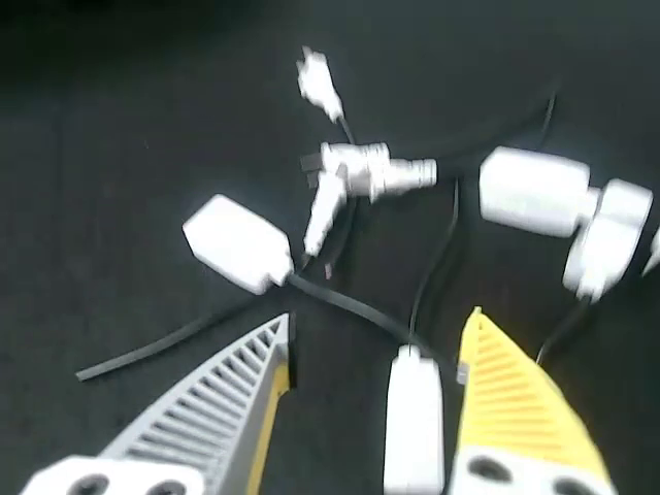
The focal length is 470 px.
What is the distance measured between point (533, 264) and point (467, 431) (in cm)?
17.8

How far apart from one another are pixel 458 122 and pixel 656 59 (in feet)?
0.53

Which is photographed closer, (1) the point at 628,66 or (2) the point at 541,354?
(2) the point at 541,354

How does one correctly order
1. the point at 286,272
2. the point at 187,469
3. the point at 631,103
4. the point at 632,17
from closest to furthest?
the point at 187,469 → the point at 286,272 → the point at 631,103 → the point at 632,17

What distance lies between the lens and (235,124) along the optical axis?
304 millimetres

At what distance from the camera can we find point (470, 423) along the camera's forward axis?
9.1 centimetres

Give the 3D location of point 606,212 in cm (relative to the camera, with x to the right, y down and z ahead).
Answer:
(13.8, -1.4, 22.7)

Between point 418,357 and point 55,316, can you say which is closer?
point 418,357

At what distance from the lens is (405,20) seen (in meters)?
0.36

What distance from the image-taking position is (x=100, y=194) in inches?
10.84

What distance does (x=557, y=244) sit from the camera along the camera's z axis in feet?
0.82

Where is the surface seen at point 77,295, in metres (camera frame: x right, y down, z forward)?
(-0.124, 0.027, 0.241)

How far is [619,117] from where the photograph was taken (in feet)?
0.98

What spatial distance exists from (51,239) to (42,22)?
0.702 ft

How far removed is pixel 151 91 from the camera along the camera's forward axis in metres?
0.32

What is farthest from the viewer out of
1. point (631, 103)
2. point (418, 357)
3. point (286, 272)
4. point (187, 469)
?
point (631, 103)

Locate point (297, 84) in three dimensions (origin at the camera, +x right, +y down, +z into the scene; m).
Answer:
(-0.015, -0.109, 0.323)

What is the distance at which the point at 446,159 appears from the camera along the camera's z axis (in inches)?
11.18

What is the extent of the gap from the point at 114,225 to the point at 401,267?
6.31 inches

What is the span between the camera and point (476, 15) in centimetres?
36.0

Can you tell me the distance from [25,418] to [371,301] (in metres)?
0.17

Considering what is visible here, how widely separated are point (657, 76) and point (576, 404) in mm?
247
